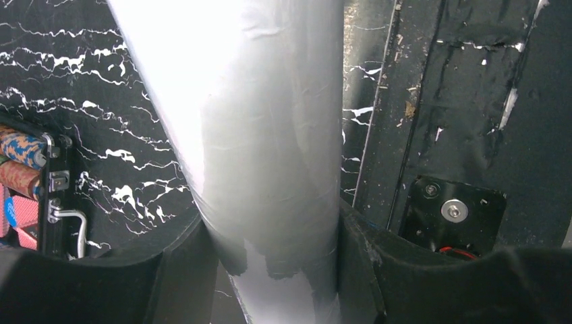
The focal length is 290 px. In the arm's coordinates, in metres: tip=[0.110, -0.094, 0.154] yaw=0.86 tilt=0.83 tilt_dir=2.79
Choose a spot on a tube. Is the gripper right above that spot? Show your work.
Tube: pixel (237, 59)
Going straight down, the gripper lands at: (331, 168)
Error right in the image ≈ 0.021 m, after correcting for the viewing angle (in raw pixels, the point is left of the landing spot)
Error up in the image ≈ 0.050 m
Image right, in the arm's axes = (cos(yaw), sin(yaw)) = (cos(0.86), sin(0.86)) = (0.652, 0.758)
Image up, in the arm's axes = (-sin(yaw), cos(yaw)) = (-0.758, 0.652)
Move = error right × image right + error up × image up = 0.021 × (0.652, 0.758) + 0.050 × (-0.758, 0.652) = (-0.024, 0.049) m
Goal = tip + move = (0.110, -0.094) + (-0.024, 0.049) = (0.086, -0.045) m
Length of the move = √((-0.024)² + 0.049²) = 0.055 m
Lined up (within 0.02 m)? 0.055 ≥ 0.02, so no
